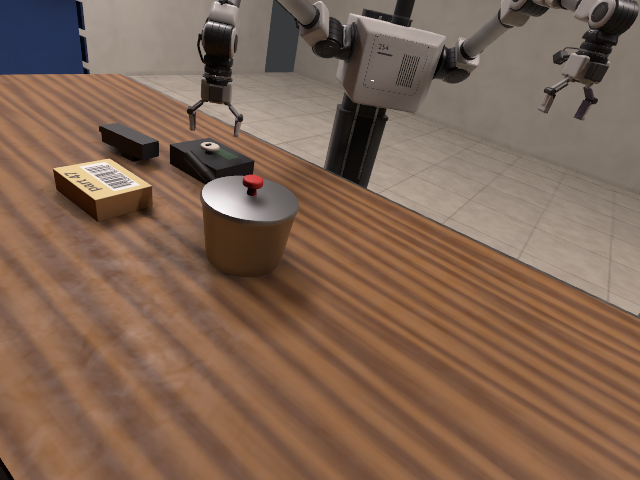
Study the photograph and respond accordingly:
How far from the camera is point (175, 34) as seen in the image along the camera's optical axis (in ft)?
16.804

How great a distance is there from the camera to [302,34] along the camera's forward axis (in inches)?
49.54

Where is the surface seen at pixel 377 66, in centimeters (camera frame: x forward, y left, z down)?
(134.2, -20.0, -60.3)

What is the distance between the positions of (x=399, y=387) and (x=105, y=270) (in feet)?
1.672

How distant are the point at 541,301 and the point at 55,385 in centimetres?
88.1

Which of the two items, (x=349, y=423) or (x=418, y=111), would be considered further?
(x=418, y=111)

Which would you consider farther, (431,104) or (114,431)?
(431,104)

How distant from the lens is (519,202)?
385.6cm

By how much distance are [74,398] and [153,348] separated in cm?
10.6

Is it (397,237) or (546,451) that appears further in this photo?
(397,237)

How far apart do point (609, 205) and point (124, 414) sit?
5296mm

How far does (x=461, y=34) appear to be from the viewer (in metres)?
5.588

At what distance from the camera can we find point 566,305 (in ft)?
2.766

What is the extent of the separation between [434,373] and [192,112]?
80.0 cm

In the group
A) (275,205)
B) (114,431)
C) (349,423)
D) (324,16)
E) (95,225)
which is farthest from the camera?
(324,16)

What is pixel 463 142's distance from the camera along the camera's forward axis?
5482 millimetres

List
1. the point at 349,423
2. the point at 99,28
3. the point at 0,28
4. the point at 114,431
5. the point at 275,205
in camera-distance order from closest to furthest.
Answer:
the point at 114,431 → the point at 349,423 → the point at 275,205 → the point at 0,28 → the point at 99,28

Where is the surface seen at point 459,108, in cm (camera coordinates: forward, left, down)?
(593.4, -214.4, -202.1)

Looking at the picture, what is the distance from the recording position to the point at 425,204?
3.334m

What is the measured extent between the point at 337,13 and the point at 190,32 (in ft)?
8.649

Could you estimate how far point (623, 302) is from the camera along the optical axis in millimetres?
2608

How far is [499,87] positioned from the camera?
5530 mm

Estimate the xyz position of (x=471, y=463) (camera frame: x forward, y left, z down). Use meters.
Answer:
(0.488, -0.191, 0.282)
